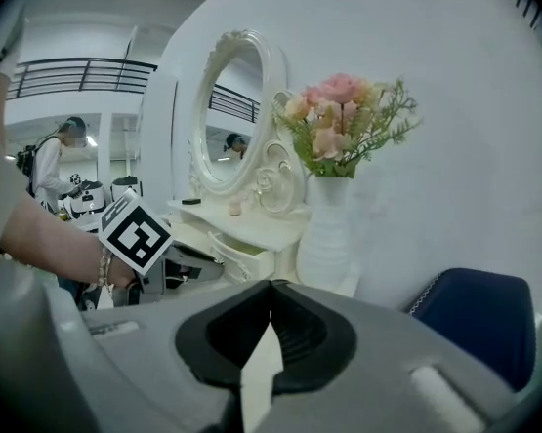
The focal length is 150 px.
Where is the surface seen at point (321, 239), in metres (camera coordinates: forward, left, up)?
(0.230, -0.081, -0.038)

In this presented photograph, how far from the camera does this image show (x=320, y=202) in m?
0.230

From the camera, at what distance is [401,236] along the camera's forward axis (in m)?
0.225

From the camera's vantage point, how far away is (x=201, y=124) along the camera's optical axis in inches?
24.14

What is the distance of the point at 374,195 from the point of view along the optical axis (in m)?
0.247

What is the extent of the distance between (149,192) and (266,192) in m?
1.148

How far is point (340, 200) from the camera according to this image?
0.708 ft

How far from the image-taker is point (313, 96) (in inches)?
6.07

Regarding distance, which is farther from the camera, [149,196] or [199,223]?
[149,196]

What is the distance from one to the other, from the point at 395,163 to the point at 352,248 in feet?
0.616

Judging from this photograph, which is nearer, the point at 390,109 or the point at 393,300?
the point at 390,109

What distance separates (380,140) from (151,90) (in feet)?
5.132

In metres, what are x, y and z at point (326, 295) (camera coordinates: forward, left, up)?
(0.083, -0.034, -0.049)

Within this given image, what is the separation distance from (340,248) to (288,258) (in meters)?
0.096

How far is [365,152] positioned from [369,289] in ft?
0.926

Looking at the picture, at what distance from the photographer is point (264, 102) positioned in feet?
1.062

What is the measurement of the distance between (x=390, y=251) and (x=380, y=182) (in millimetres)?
134

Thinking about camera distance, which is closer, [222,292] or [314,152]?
[222,292]

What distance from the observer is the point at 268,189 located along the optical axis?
36.5cm

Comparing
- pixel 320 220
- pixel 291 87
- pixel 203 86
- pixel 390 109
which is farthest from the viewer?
pixel 203 86

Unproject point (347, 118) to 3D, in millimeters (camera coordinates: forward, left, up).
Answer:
(134, -86, 109)

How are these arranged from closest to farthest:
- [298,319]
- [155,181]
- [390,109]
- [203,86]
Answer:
[298,319]
[390,109]
[203,86]
[155,181]

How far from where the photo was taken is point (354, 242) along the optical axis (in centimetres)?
28.3
